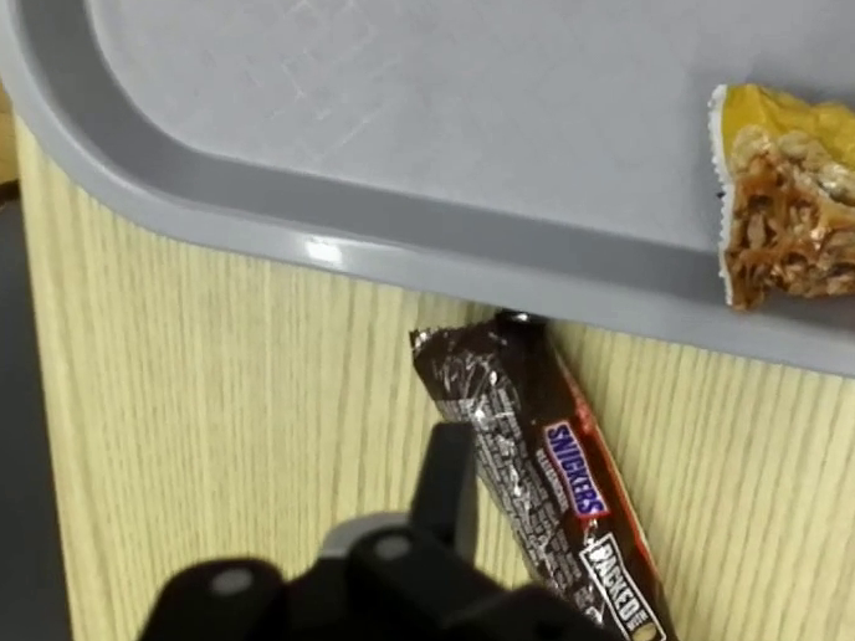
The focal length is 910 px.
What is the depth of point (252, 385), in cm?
27.2
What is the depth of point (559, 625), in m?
0.091
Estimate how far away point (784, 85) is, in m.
0.211
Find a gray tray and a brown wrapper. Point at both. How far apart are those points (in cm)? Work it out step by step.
Gray tray: pixel (373, 96), depth: about 22.9 cm
Brown wrapper: pixel (489, 365), depth: about 22.8 cm
Difference in the image plane: about 7.4 cm
Depth difference = 22.9 - 22.8 = 0.1 cm
Total distance = sqrt(difference in the image plane^2 + depth difference^2) = sqrt(7.4^2 + 0.1^2) = 7.4 cm
